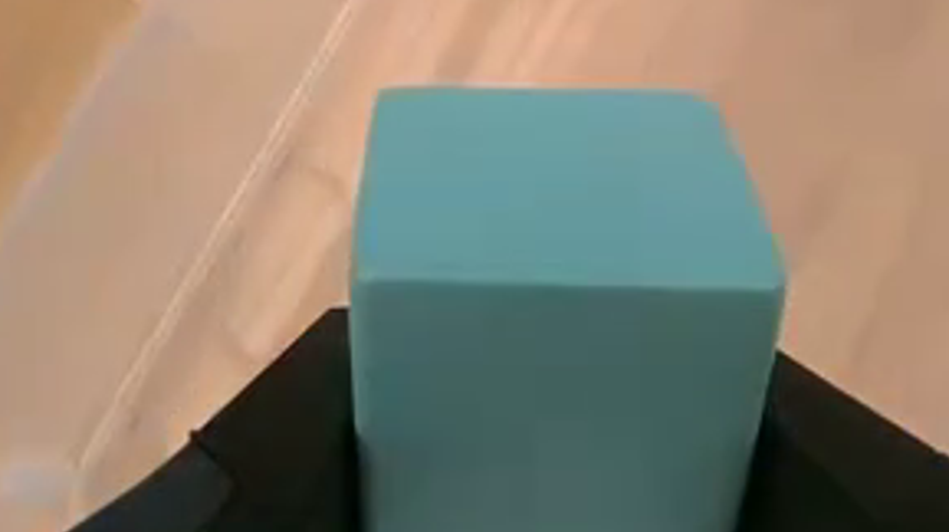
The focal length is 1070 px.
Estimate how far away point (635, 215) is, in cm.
7.8
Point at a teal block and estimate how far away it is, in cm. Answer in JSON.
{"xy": [566, 261], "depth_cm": 7.3}
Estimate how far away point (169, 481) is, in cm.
6.9
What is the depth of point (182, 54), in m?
0.17
